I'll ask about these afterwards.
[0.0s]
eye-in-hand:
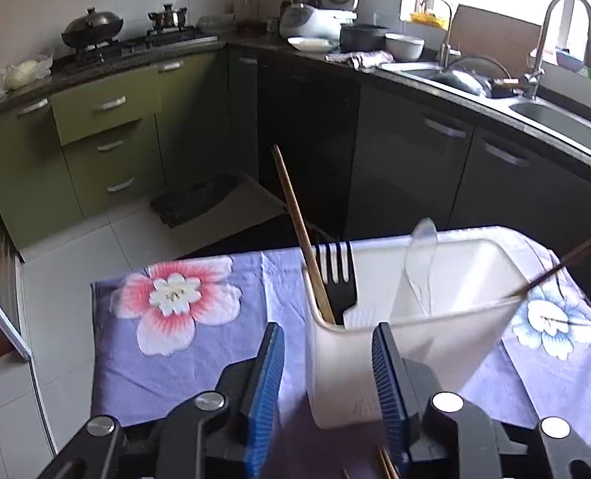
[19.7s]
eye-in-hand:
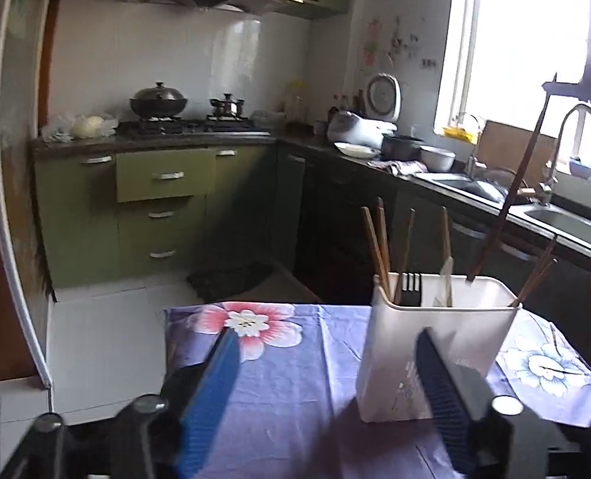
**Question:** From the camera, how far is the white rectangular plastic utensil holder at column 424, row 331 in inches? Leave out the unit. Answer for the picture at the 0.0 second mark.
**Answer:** 7.5

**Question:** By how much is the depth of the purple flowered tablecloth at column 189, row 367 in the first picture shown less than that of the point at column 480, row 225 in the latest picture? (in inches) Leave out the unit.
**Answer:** 25.0

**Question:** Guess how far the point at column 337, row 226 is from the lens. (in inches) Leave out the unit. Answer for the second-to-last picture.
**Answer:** 56.8

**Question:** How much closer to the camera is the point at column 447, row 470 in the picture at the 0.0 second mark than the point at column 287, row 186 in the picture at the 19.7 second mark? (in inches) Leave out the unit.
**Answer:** 71.6

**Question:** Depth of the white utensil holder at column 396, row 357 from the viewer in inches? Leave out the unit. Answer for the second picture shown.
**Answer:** 12.1

